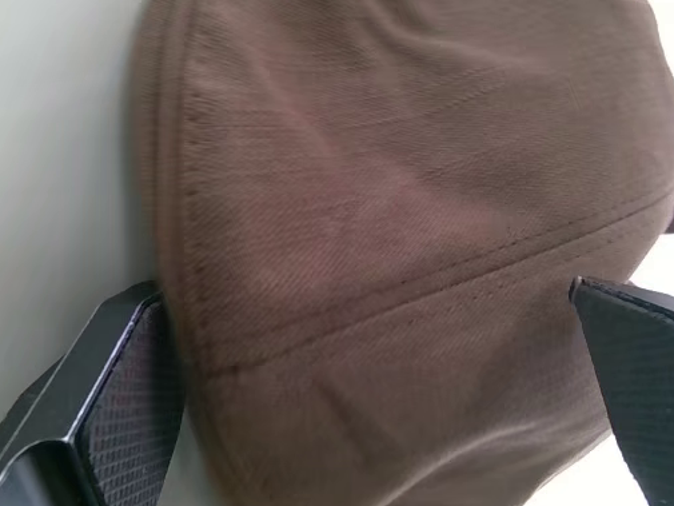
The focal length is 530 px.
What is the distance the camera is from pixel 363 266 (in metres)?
0.090

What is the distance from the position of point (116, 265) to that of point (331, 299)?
38 millimetres

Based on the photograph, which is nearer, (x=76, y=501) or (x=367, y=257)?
(x=76, y=501)

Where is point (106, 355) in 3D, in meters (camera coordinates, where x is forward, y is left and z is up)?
(0.064, 0.029, -0.013)

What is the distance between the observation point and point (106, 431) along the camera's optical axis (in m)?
0.061

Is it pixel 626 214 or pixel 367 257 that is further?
pixel 626 214

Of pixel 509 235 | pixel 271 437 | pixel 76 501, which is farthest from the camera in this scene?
pixel 509 235

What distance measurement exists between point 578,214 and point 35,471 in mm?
113

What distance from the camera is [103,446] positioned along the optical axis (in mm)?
60

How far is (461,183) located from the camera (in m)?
0.108

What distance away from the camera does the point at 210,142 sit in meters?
0.077

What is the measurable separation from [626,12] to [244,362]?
0.143 meters

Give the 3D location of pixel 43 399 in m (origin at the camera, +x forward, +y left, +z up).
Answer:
(0.059, 0.034, -0.017)

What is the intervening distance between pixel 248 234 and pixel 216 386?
2.3 cm

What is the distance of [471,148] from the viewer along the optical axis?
4.39 inches

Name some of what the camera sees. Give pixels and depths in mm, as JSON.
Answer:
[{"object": "cap", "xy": [406, 206], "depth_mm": 99}]

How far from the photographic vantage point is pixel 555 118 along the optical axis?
124 mm

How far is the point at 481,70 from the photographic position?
117mm
